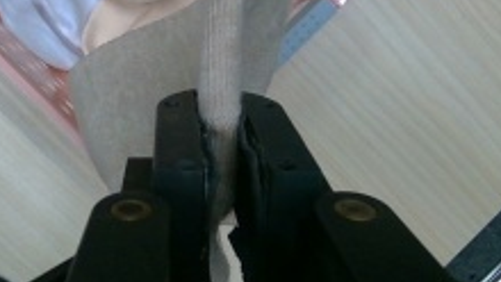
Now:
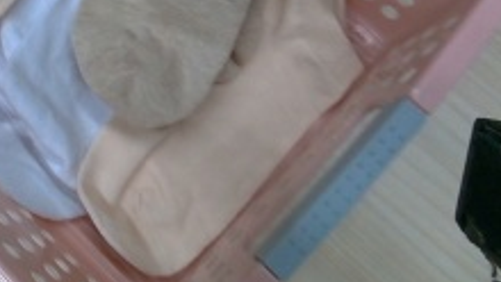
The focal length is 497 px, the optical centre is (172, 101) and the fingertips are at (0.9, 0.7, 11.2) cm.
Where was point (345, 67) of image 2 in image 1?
out of view
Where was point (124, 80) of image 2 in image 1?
out of view
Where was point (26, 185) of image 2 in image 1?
[41, 42]
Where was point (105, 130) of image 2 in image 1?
[103, 2]
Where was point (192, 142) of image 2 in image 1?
[170, 15]
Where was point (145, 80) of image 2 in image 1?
out of view
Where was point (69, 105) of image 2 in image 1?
out of view
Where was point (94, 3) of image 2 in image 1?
out of view
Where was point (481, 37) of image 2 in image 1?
out of view
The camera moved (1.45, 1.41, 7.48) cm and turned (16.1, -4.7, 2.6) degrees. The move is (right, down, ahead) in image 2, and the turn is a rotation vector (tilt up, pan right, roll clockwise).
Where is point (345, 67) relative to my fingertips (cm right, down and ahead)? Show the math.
In image 1: out of view, so can't triangulate
Estimated depth ≈ 25.2 cm
Right of the camera = (x − centre x) × depth ÷ focal length = (345 − 172) × 25.2 ÷ 497 = 8.8 cm
Down from the camera = (y − centre y) × depth ÷ focal length = (67 − 101) × 25.2 ÷ 497 = -1.7 cm
Offset = (right, down, depth) − fingertips = (8.8, -1.7, 25.2) − (0.9, 0.7, 11.2) = (7.9, -2.4, 14.0) cm
If I closed now, would that point be between the fingertips? no
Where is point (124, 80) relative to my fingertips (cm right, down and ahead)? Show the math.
In image 1: out of view, so can't triangulate
Estimated depth ≈ 23.1 cm
Right of the camera = (x − centre x) × depth ÷ focal length = (124 − 172) × 23.1 ÷ 497 = -2.2 cm
Down from the camera = (y − centre y) × depth ÷ focal length = (80 − 101) × 23.1 ÷ 497 = -1.0 cm
Offset = (right, down, depth) − fingertips = (-2.2, -1.0, 23.1) − (0.9, 0.7, 11.2) = (-3.1, -1.7, 11.9) cm
If I closed now, would that point be between the fingertips? no
